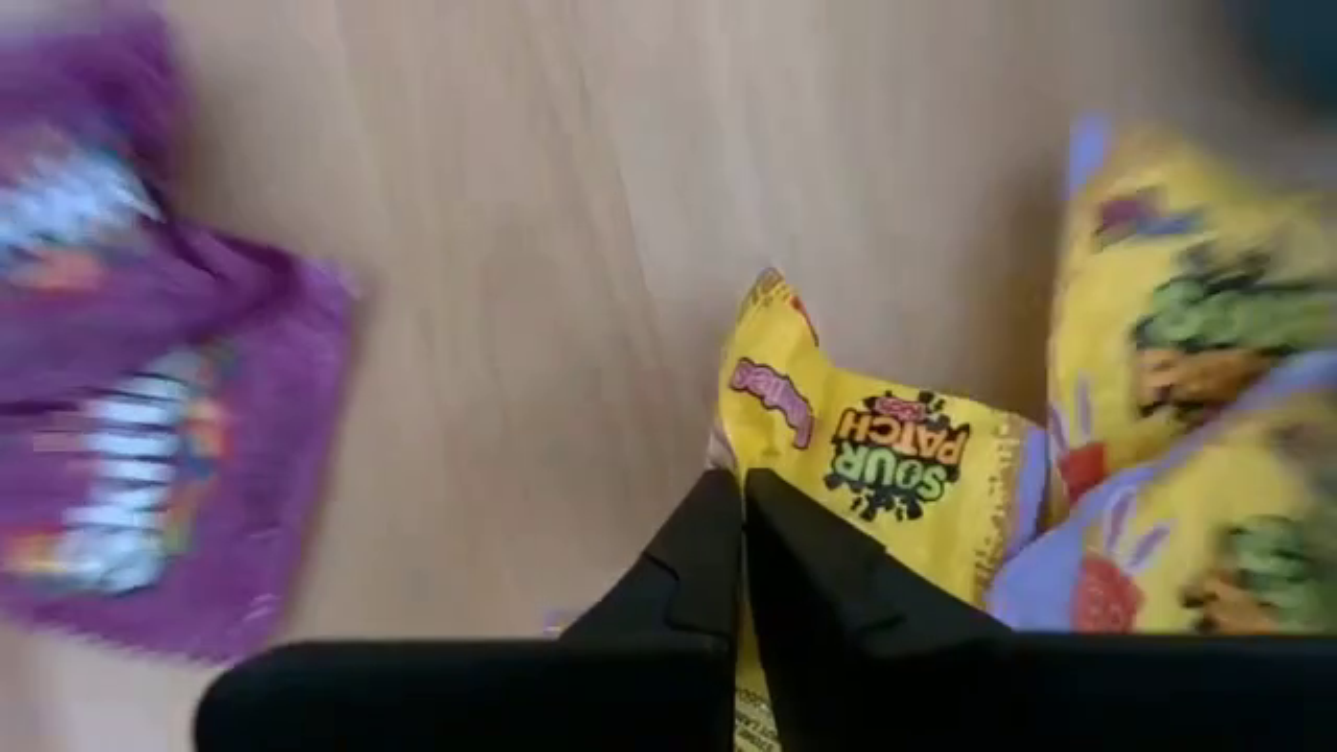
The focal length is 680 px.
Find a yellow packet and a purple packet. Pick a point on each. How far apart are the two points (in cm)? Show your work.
Yellow packet: pixel (916, 460), depth: about 11.2 cm
Purple packet: pixel (159, 468), depth: about 12.6 cm
Gap across the image: about 13.7 cm
Depth gap = 12.6 - 11.2 = 1.4 cm
Total distance = sqrt(gap across the image^2 + depth gap^2) = sqrt(13.7^2 + 1.4^2) = 13.8 cm
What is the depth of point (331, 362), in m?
0.134
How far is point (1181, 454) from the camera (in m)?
0.109
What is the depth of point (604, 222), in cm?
13.6
